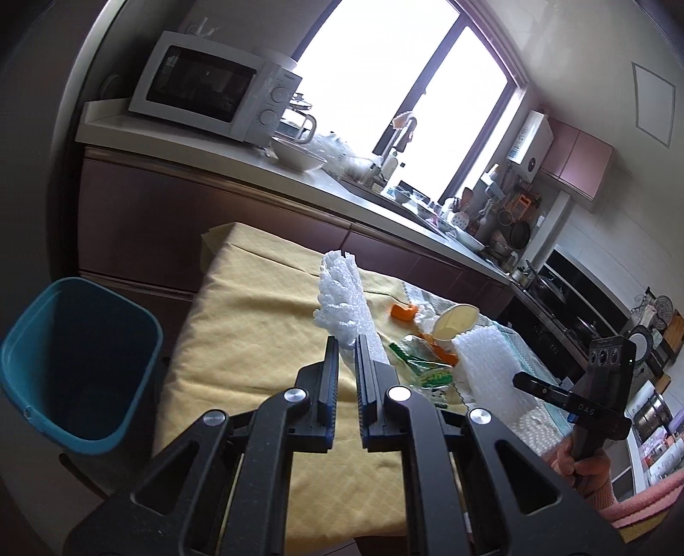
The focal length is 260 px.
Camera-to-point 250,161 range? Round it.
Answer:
0.53 metres
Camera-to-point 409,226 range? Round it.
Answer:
0.84 metres
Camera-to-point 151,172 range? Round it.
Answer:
0.40 metres
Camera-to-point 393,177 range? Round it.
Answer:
1.29 metres
